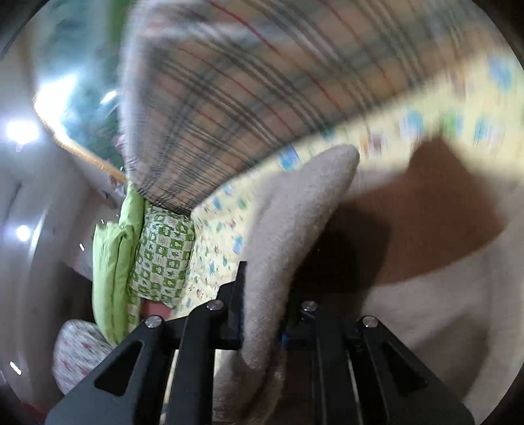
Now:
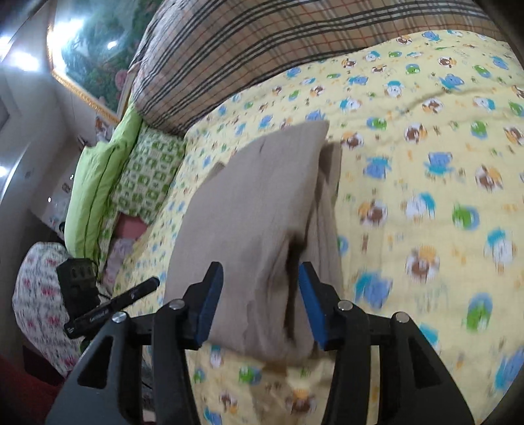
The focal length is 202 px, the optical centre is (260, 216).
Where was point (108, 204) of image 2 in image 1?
[128, 292]
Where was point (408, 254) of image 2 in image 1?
out of view
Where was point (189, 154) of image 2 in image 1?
[198, 243]
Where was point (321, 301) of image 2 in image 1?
on the gripper
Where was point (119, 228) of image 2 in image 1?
[144, 310]
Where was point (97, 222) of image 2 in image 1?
[121, 311]
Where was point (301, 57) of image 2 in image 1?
[297, 133]
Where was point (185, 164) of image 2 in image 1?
[196, 254]
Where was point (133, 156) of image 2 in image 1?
[143, 241]
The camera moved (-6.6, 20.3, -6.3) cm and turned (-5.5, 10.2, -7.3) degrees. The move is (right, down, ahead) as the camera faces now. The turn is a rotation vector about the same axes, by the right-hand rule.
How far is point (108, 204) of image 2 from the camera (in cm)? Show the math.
Same point in image 1: (128, 292)
Lens distortion: too large to triangulate
Estimated depth ≈ 58.2 cm
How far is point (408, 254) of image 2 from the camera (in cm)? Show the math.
Same point in image 1: out of view, so can't triangulate
Estimated depth ≈ 13.3 cm
